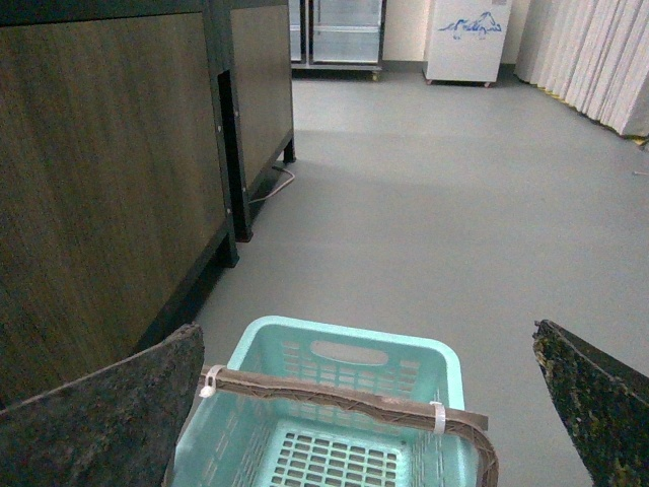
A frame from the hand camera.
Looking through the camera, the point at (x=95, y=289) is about 50.7 centimeters away.
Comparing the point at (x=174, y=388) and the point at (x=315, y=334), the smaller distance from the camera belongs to the point at (x=174, y=388).
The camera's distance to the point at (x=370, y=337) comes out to 54.7 centimeters.
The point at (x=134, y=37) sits 55.0 centimeters from the camera.
